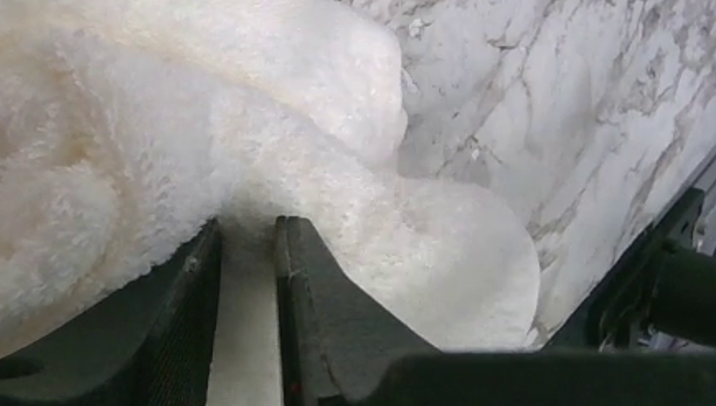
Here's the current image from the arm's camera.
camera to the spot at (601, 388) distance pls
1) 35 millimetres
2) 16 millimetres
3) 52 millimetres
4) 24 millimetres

1

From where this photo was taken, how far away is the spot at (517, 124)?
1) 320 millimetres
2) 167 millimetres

1

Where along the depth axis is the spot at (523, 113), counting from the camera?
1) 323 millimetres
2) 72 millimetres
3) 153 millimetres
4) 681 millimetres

1

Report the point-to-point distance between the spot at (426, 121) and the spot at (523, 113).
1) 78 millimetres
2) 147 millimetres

1

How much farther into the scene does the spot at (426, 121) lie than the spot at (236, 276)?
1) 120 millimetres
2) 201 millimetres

1

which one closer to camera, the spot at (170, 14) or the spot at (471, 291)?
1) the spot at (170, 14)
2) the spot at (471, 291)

1

